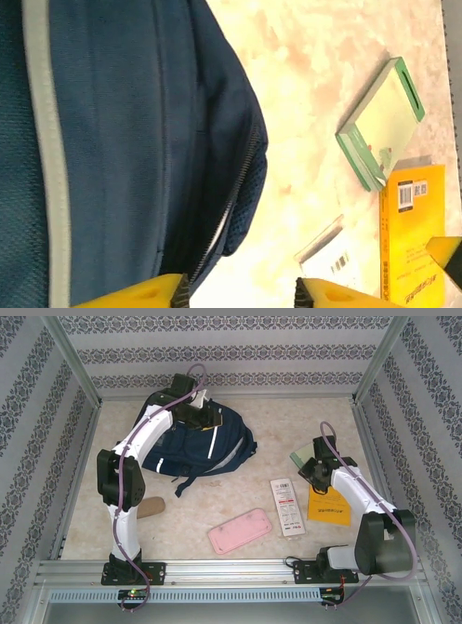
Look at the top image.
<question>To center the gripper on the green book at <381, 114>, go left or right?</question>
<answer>right</answer>
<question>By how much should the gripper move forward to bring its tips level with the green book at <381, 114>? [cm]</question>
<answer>about 34.2 centimeters</answer>
